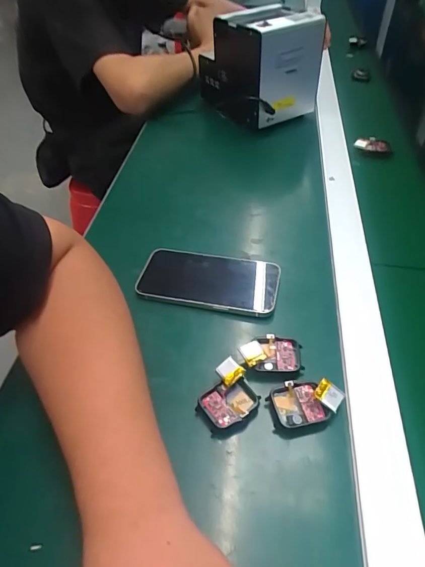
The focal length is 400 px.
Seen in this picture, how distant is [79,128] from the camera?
2.983 feet

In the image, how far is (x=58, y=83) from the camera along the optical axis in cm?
84.8

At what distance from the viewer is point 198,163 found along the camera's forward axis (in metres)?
0.735

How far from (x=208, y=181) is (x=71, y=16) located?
38.4 centimetres

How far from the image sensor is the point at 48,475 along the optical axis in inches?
11.35

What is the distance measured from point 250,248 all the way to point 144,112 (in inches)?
16.21

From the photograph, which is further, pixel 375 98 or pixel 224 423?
pixel 375 98

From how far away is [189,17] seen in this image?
901 mm

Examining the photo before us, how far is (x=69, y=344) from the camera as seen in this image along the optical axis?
11.49 inches

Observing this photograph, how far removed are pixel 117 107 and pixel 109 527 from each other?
72.3 centimetres

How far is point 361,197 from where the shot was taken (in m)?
0.686

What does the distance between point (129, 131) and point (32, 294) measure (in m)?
0.588

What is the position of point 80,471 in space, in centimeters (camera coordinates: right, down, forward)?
(-8.1, 11.5, 24.3)

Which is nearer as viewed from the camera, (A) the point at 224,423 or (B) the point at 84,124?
(A) the point at 224,423

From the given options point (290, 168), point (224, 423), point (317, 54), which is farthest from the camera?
point (290, 168)

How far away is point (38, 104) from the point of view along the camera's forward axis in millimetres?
988

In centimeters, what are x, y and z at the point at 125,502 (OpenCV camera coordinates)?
(-4.9, 12.3, 22.3)

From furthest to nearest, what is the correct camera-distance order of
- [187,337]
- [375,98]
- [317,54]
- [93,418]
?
1. [375,98]
2. [317,54]
3. [187,337]
4. [93,418]

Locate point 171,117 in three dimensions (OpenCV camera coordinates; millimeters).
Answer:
(-71, -292, 693)

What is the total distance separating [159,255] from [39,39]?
0.682m

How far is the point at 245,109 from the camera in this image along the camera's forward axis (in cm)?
63.8

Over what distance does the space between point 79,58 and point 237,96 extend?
0.344 meters

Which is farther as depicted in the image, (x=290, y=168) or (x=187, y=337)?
(x=290, y=168)
